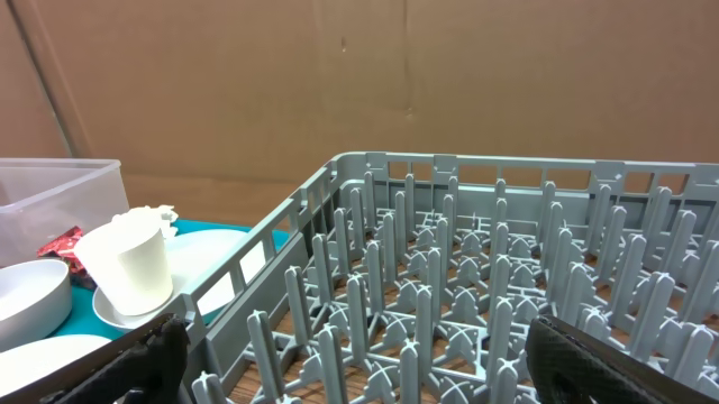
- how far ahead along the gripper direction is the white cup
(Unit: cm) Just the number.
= 21
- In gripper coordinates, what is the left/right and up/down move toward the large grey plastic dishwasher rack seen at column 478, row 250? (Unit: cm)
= 14 to the right, 16 down
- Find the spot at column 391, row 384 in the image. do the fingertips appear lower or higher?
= higher
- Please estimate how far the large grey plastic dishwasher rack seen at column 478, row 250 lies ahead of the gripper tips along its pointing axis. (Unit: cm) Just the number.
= 29
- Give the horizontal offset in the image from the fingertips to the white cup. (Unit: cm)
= 22 to the left
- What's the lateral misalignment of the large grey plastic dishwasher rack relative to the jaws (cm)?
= 14 to the right
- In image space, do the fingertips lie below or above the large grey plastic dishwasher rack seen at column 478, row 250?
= below
